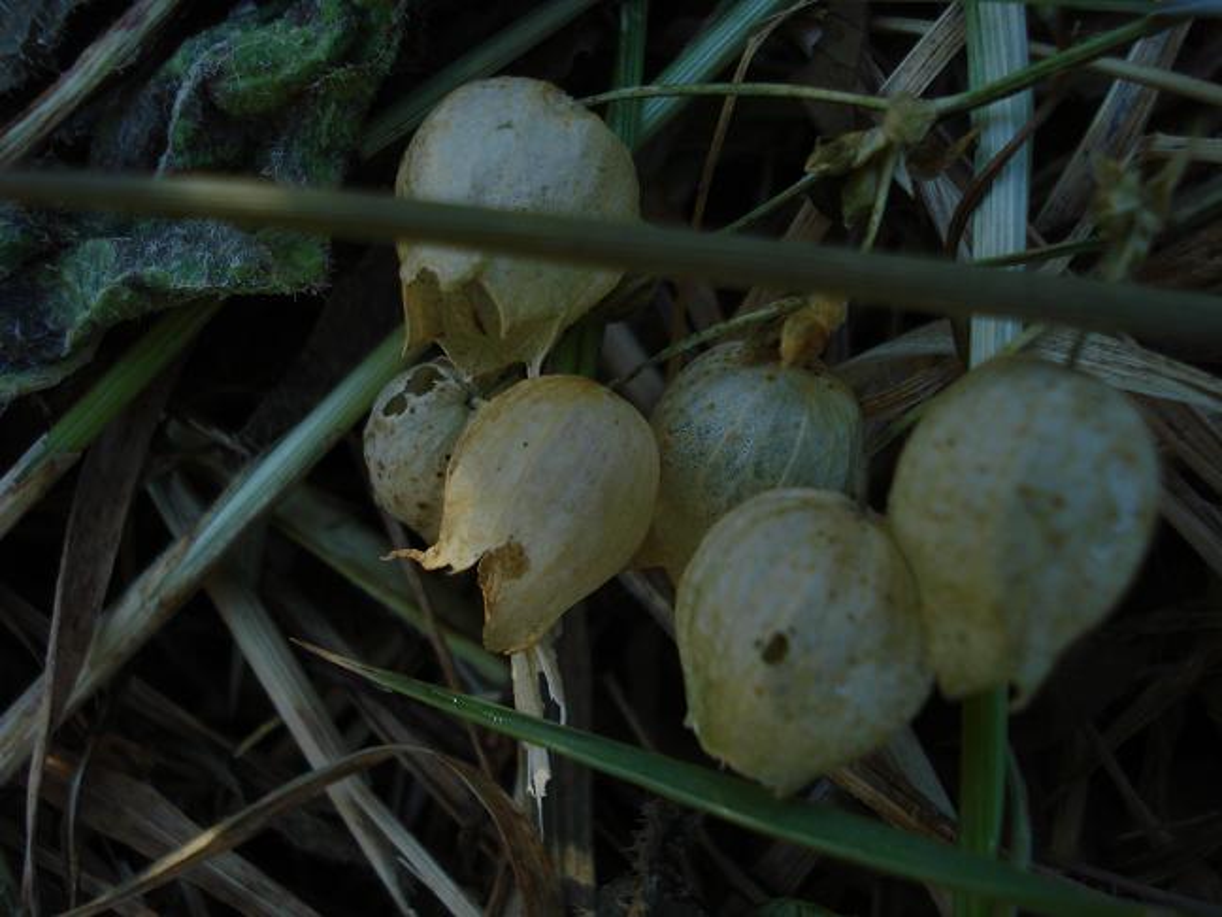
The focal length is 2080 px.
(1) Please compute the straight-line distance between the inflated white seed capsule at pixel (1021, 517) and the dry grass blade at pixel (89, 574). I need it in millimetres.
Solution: 57 mm
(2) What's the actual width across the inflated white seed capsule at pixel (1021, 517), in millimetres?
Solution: 13 mm
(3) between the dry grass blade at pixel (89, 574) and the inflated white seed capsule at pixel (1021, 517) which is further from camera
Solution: the dry grass blade
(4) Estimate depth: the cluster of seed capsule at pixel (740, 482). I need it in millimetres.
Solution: 95 mm
